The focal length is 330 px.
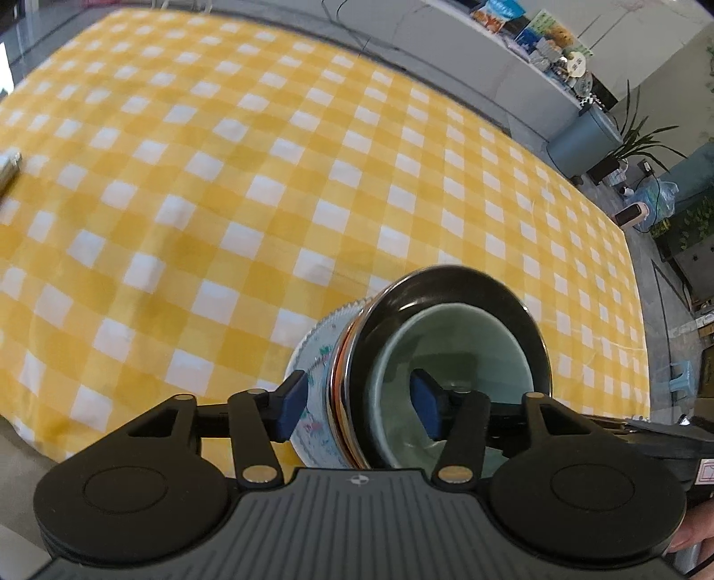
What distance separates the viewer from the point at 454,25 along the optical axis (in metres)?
1.074

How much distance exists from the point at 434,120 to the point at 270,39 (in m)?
0.272

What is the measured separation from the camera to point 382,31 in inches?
46.58

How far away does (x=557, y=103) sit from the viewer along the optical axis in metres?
1.253

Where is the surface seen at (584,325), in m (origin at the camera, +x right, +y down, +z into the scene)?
(0.324, 0.041, 0.389)

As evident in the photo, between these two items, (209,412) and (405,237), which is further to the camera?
(405,237)

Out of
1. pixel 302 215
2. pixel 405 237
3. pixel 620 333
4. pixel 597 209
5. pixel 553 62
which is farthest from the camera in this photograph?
pixel 553 62

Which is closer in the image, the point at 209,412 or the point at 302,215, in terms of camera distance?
the point at 209,412

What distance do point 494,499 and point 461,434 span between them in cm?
2.7

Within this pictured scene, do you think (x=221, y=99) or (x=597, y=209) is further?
(x=597, y=209)

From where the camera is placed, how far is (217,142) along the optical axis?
27.4 cm

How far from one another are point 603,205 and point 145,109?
2.096 meters

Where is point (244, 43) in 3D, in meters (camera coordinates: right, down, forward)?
(-0.155, -0.354, 0.343)

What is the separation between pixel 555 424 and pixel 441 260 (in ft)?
0.838

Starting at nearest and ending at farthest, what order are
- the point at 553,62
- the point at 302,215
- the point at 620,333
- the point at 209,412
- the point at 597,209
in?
the point at 209,412, the point at 302,215, the point at 620,333, the point at 597,209, the point at 553,62

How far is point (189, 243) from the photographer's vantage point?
0.235m

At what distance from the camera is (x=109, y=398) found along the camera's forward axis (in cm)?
17.5

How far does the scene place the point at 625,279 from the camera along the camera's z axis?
0.504 meters

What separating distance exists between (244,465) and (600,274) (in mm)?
601

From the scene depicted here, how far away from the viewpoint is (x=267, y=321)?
9.42 inches

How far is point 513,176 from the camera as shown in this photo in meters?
0.437

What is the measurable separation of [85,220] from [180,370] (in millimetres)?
157

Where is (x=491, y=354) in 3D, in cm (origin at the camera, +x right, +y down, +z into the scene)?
(7.0, 3.0, 16.0)
